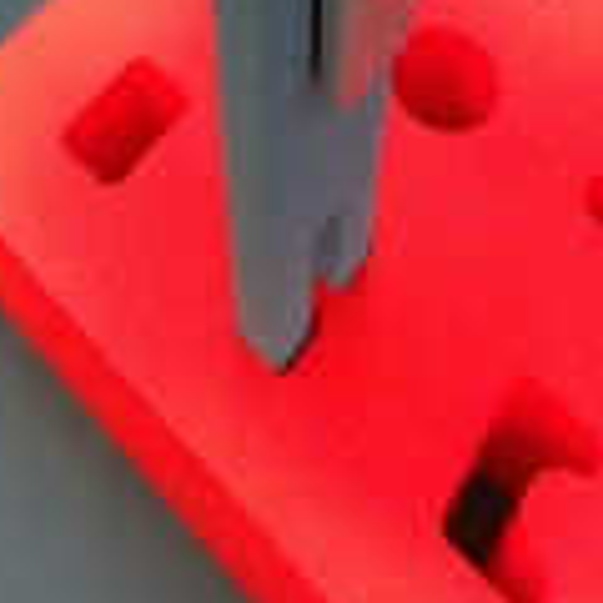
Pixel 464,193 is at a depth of 23.3 cm.
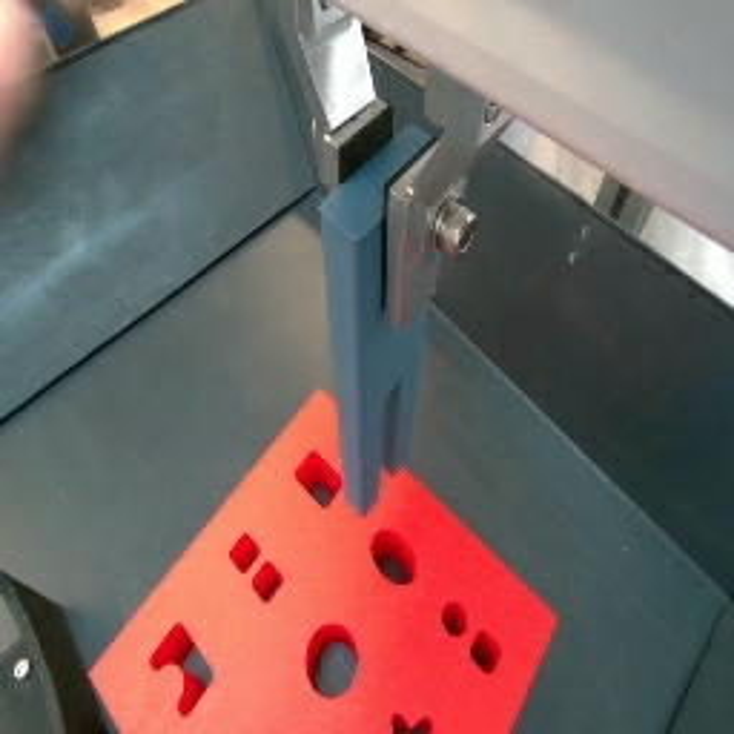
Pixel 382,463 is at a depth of 23.4 cm.
